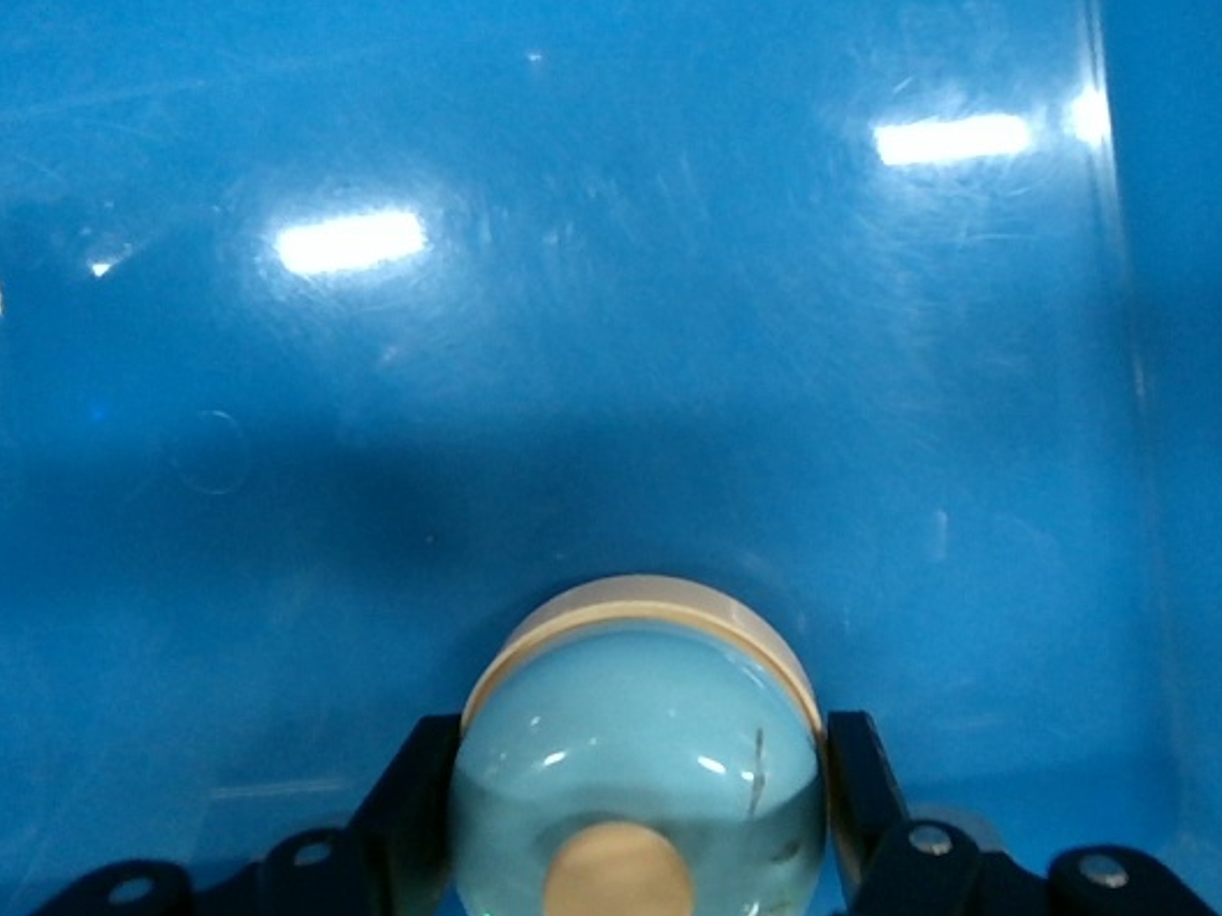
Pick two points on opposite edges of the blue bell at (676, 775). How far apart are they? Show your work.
Real size ≈ 5.6 cm
Edge pixels: (453, 775), (826, 775)
Apparent size = 826 - 453 = 373 px
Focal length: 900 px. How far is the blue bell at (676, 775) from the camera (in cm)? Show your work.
Depth = focal length * real size / apparent size = 900 * 5.6 / 373 = 13.5 cm
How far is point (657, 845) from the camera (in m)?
0.119
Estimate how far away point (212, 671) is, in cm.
18.1
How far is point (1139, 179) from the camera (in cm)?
14.7
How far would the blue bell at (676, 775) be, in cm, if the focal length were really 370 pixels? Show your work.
Depth = focal length * real size / apparent size = 370 * 5.6 / 373 = 5.6 cm
